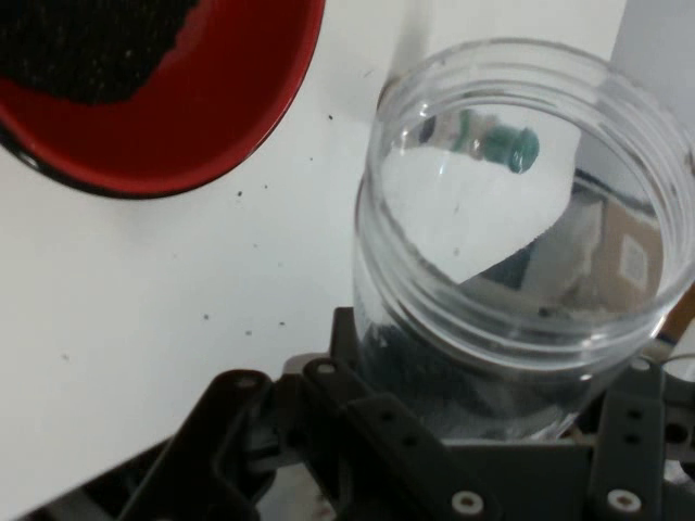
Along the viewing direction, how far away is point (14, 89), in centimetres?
22.9 centimetres

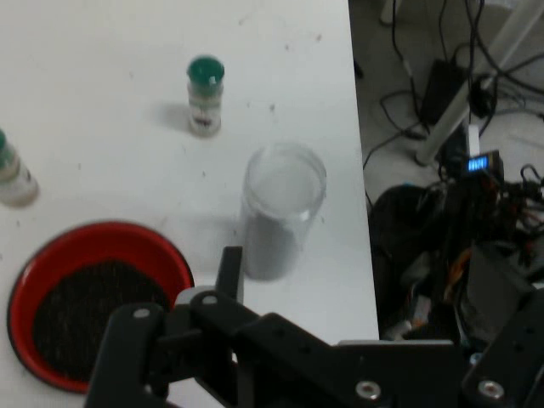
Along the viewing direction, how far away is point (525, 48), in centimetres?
154.7 centimetres

